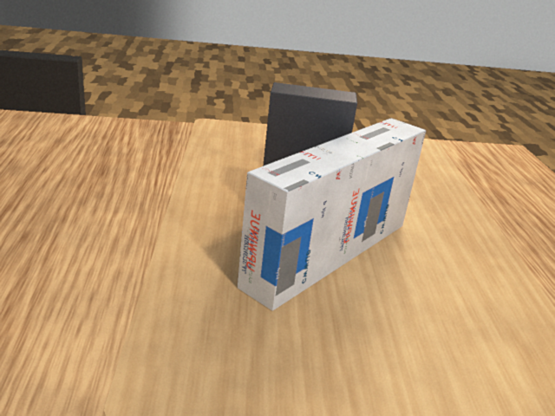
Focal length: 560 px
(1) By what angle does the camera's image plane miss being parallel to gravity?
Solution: ~29 deg.
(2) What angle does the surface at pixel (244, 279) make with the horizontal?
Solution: ~90 deg.
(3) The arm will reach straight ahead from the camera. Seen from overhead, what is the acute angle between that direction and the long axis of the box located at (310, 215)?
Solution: ~38 deg.
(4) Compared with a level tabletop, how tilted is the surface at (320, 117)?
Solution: ~90 deg.
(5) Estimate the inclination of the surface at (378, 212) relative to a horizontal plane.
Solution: ~90 deg.
